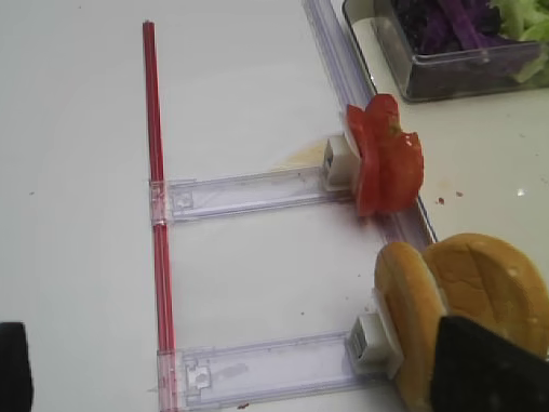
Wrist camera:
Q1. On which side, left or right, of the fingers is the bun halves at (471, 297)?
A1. right

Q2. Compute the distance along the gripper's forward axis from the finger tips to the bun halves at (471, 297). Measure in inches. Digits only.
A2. 5.6

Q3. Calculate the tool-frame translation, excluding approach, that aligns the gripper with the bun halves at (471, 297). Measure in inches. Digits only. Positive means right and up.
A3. 5.0, -2.4

